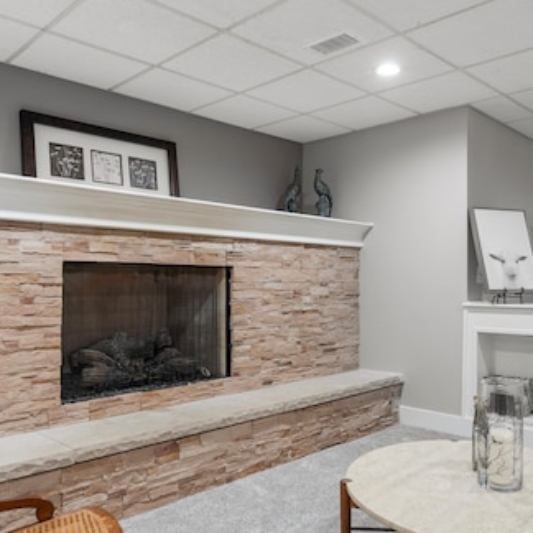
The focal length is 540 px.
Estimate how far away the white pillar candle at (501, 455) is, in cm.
196.8
